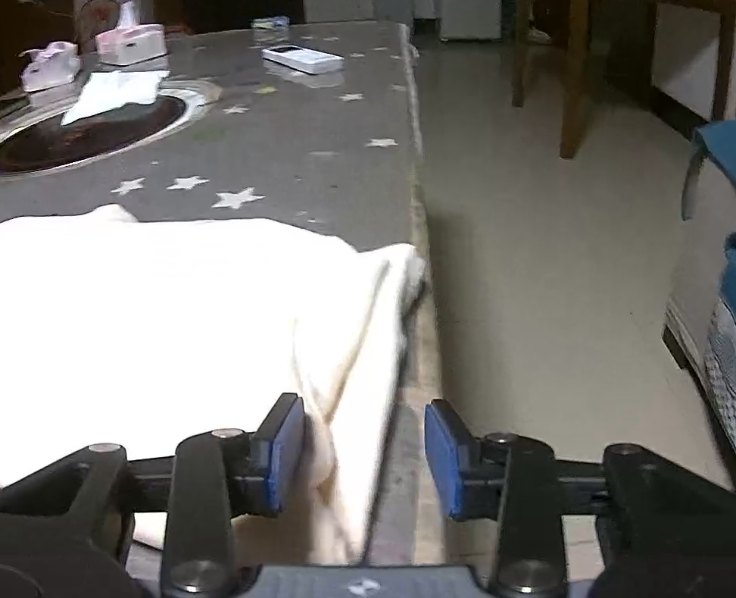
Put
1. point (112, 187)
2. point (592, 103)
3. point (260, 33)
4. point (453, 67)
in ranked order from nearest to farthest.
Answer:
1. point (112, 187)
2. point (260, 33)
3. point (592, 103)
4. point (453, 67)

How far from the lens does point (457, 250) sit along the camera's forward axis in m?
1.573

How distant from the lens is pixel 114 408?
16.6 centimetres

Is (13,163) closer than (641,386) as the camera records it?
Yes

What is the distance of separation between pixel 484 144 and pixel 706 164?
55.58 inches

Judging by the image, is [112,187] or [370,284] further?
[112,187]

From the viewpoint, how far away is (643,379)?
43.58 inches

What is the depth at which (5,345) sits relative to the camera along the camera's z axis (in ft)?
0.637

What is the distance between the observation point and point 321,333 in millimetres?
202

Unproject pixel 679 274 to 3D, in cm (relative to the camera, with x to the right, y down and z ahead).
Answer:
(67.5, -4.6, 108.6)

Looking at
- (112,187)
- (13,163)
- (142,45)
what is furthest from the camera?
(142,45)

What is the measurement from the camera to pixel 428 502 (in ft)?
0.532

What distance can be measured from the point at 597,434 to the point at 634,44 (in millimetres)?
2611

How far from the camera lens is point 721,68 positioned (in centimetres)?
189.4

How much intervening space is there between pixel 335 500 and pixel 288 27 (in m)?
0.982

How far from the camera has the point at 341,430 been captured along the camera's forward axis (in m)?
0.172

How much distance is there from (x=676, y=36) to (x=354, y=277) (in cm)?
280.6

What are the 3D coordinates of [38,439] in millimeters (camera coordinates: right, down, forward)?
(-108, 48, 159)

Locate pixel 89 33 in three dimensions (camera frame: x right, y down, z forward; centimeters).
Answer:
(-212.3, -199.7, 356.1)

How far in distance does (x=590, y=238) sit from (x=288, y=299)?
156.5 centimetres

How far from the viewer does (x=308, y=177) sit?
0.363m

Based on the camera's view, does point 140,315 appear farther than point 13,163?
No

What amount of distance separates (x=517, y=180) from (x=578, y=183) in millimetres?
229
